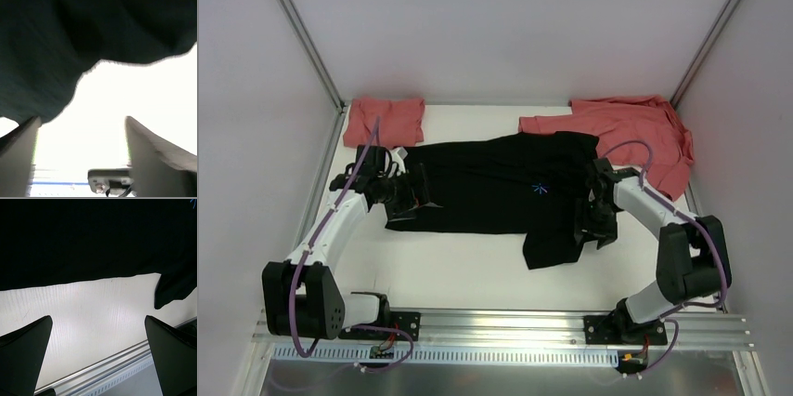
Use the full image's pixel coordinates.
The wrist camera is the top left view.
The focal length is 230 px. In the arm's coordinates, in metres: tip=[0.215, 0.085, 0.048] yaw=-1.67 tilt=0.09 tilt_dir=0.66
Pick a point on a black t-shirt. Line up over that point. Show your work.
Black t-shirt: at (12, 40)
Spot straight below the gripper: (83, 79)
Error right in the image ≈ -0.044 m
Error up in the image ≈ 0.041 m
Image right, in the arm's axes = (cos(yaw), sin(yaw)) = (cos(-1.67), sin(-1.67)) = (-0.099, -0.995)
Image up, in the arm's axes = (-sin(yaw), cos(yaw)) = (0.995, -0.099)
Move = error right × image right + error up × image up = -0.044 × (-0.099, -0.995) + 0.041 × (0.995, -0.099) = (0.045, 0.040) m
New position = tip + move = (0.215, 0.085) + (0.045, 0.040) = (0.260, 0.125) m
Distance to move = √(0.045² + 0.040²) = 0.060 m
Lined up before the move (within 0.02 m)? 0.060 ≥ 0.02, so no
